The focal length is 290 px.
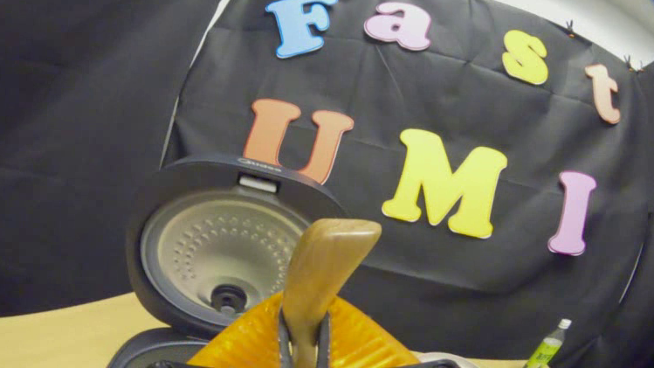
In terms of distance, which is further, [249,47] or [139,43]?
[249,47]

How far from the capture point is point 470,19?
73.1 centimetres

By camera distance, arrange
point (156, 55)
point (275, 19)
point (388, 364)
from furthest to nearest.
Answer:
point (275, 19)
point (156, 55)
point (388, 364)

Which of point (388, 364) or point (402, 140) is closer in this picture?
point (388, 364)

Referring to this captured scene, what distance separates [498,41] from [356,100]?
1.960 feet

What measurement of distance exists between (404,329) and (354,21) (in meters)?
1.110

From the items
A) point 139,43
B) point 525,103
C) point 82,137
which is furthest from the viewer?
point 525,103

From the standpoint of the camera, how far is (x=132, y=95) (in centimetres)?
61.5

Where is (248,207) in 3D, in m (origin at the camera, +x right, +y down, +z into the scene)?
(-0.057, 0.020, 0.198)

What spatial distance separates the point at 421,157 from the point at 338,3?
2.184 ft

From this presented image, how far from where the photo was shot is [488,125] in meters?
0.735

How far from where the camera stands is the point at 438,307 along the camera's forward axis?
71.1 centimetres

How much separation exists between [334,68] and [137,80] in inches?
23.35

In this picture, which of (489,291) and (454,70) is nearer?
(489,291)

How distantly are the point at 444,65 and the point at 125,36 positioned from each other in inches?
37.56

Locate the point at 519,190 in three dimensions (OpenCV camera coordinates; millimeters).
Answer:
(590, 19, 703)

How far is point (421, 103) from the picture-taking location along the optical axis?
0.769m

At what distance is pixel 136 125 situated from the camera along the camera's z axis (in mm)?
656

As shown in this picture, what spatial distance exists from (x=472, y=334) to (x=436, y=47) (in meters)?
1.029

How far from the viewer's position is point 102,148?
0.575 m

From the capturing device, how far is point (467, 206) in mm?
734

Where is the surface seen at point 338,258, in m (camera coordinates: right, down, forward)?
(0.005, 0.032, 0.102)

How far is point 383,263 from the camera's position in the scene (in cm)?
74.2
